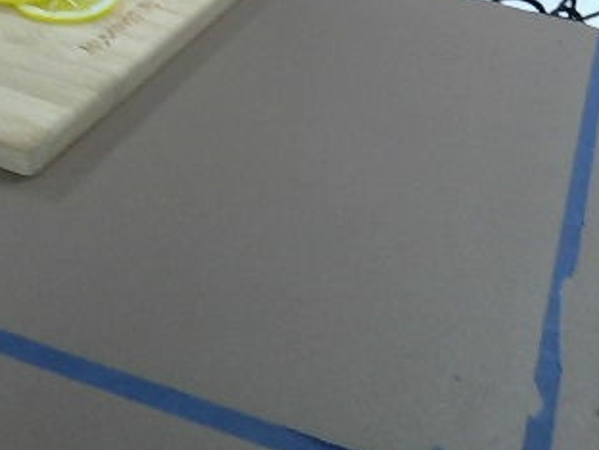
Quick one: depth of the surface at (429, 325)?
roughly 36.2 cm
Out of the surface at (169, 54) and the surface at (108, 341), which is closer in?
the surface at (108, 341)
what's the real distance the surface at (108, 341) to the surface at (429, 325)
roughly 12.5 cm
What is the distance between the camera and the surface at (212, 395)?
roughly 32.5 cm
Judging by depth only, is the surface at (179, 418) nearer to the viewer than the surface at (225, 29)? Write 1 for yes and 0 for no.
1
